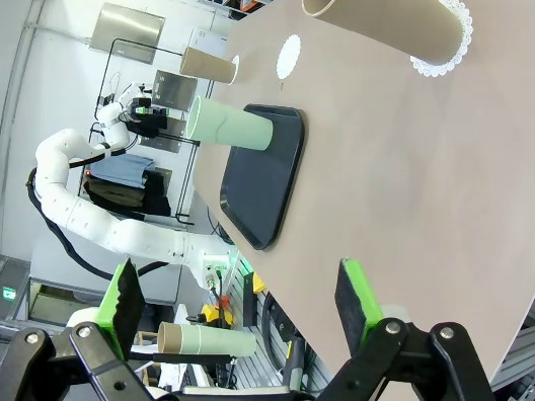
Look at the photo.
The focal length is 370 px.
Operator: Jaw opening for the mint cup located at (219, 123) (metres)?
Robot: 0.069
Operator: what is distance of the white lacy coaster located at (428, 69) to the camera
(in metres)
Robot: 0.360
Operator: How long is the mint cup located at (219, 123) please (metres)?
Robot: 0.166
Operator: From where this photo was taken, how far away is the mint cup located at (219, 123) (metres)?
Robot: 0.673
